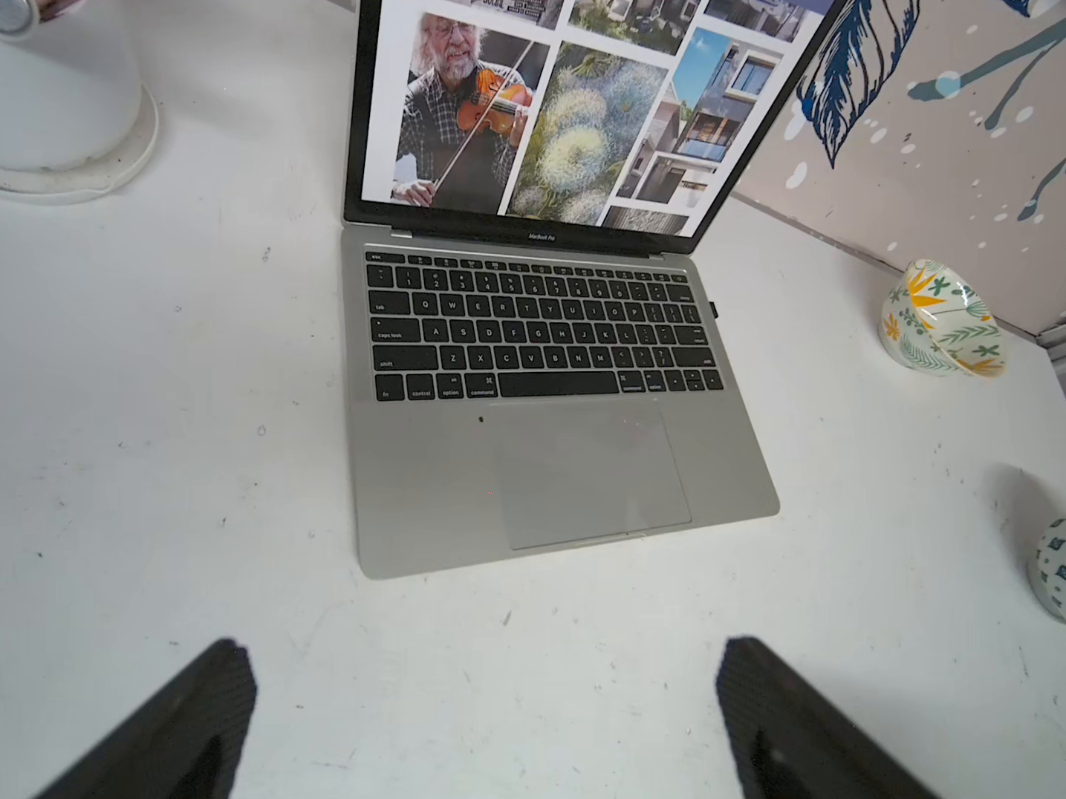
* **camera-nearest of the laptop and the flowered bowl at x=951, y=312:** The laptop
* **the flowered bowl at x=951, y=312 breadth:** 11.5 cm
